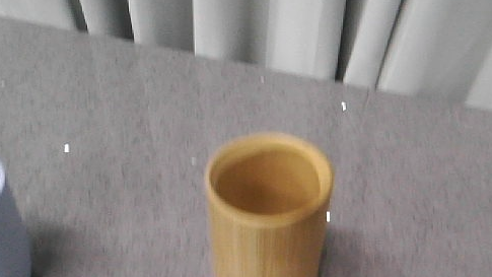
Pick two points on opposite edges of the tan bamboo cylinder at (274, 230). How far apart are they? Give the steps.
Actual size ~ 7.5 cm
Endpoints: (209, 220), (324, 238)
Apparent size = sqrt((324 - 209)**2 + (238 - 220)**2) = 116 px
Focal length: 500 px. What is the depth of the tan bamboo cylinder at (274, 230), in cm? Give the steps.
Distance from the camera = focal length * actual size / apparent size = 500 * 7.5 / 116 = 32.3 cm
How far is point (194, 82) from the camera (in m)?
0.596
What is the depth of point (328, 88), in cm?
61.1
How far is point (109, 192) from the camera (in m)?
0.462
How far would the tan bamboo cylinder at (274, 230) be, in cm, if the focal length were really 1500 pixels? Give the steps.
Distance from the camera = focal length * actual size / apparent size = 1500 * 7.5 / 116 = 97.0 cm
